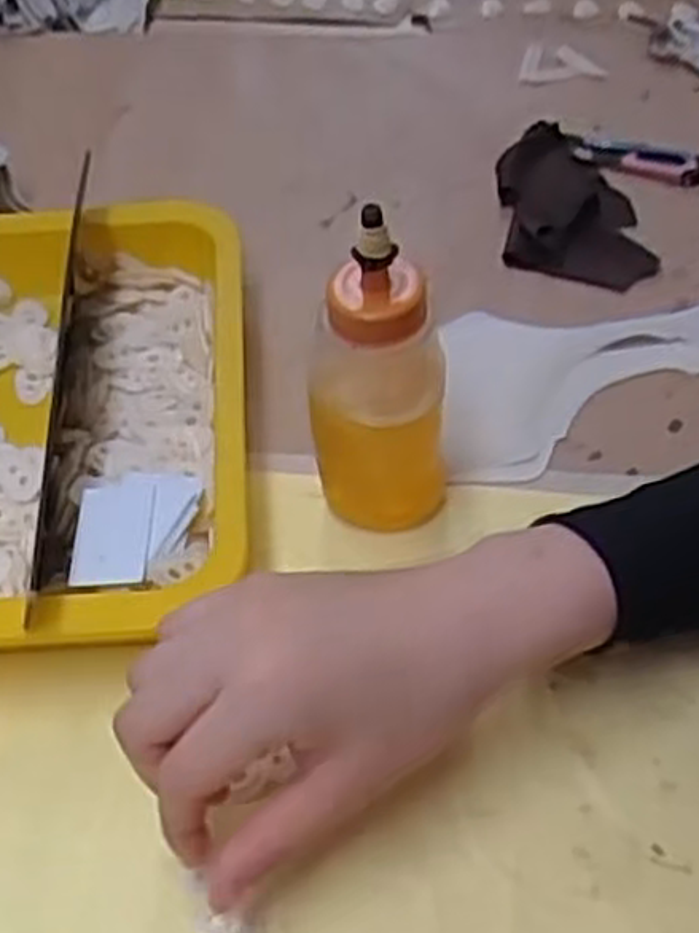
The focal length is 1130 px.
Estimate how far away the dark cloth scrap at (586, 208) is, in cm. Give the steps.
Endpoints: (555, 123), (555, 278)
Actual span ≈ 8.0 cm
Apparent span = 278 - 123 = 155 px
Depth = focal length · actual span / apparent span = 1130 · 8.0 / 155 = 58.3 cm
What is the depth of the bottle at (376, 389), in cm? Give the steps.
Endpoints: (372, 203), (378, 534)
Actual span ≈ 12.5 cm
Apparent span = √((378 - 372)² + (534 - 203)²) = 331 px
Depth = focal length · actual span / apparent span = 1130 · 12.5 / 331 = 42.7 cm
